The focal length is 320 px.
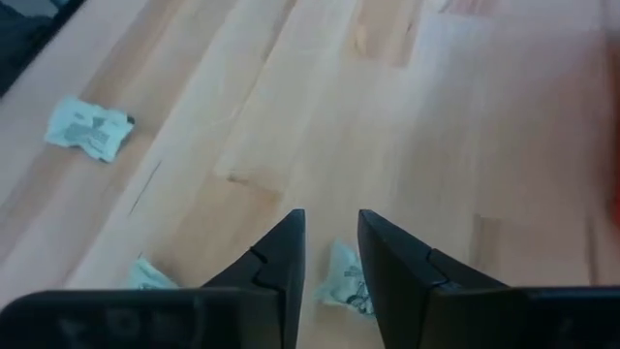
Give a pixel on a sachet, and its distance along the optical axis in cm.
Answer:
(341, 279), 13.0 cm

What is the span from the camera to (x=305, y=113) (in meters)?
0.177

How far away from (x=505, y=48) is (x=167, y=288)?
215mm

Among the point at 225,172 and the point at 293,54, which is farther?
the point at 293,54

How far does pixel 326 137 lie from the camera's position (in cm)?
16.9

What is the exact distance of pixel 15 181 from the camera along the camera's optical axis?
18.9cm

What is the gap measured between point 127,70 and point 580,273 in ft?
0.901

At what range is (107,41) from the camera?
9.28 inches

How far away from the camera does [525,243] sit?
0.131 meters

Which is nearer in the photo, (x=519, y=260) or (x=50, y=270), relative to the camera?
(x=519, y=260)

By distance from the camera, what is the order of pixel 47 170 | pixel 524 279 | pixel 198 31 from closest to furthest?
pixel 524 279
pixel 47 170
pixel 198 31

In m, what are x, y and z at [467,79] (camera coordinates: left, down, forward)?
(-0.087, -0.051, 0.171)

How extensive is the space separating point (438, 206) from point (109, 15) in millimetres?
281

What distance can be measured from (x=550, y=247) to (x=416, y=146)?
0.230ft

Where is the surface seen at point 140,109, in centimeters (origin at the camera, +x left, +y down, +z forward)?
(10.6, -4.1, 19.9)

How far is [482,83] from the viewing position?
16.9 centimetres

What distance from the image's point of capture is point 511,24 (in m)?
0.183

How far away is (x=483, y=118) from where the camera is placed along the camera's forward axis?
0.522 feet
